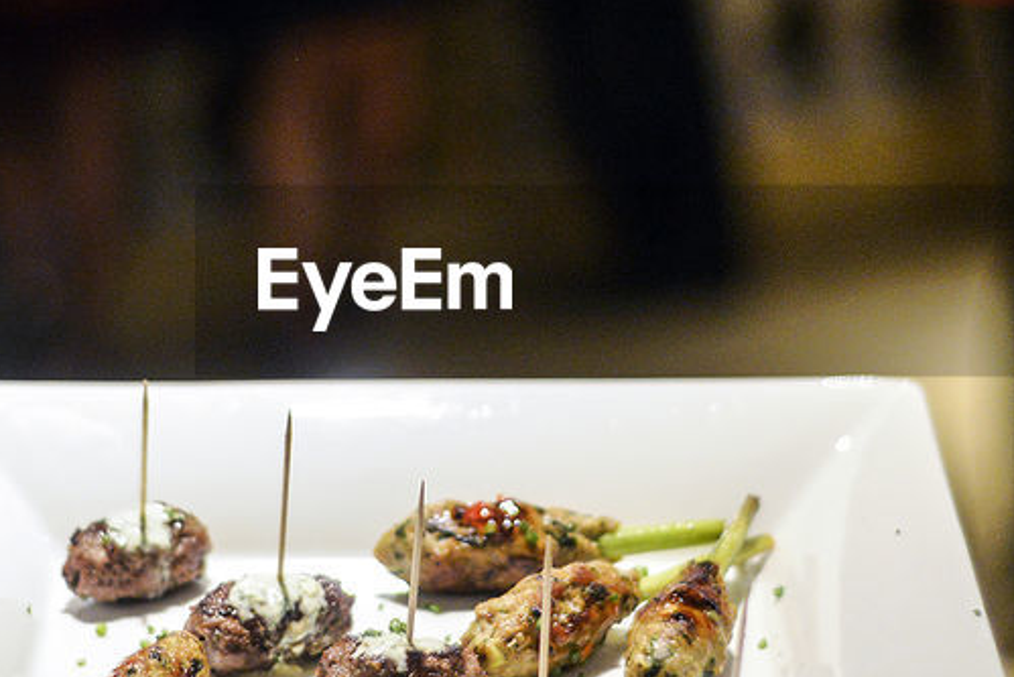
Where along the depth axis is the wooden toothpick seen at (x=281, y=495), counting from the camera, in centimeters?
98.9 centimeters

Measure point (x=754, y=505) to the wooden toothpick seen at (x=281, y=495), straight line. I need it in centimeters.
15.5 centimeters

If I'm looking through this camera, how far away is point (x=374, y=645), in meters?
0.950 meters

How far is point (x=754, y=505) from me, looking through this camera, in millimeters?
981 millimeters

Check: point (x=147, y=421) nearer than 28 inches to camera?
No

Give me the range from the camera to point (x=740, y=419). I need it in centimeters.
99.3 centimeters

